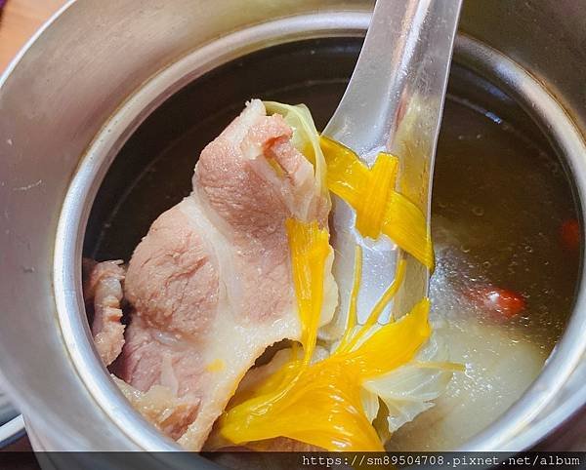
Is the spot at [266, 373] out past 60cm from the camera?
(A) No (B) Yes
A
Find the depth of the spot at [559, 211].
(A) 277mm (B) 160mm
A
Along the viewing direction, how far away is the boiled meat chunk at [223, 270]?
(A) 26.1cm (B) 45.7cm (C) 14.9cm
A
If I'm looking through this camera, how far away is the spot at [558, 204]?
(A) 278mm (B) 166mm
A
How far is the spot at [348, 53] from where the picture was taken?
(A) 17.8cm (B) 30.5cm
B
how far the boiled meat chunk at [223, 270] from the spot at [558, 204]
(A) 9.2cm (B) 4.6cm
A
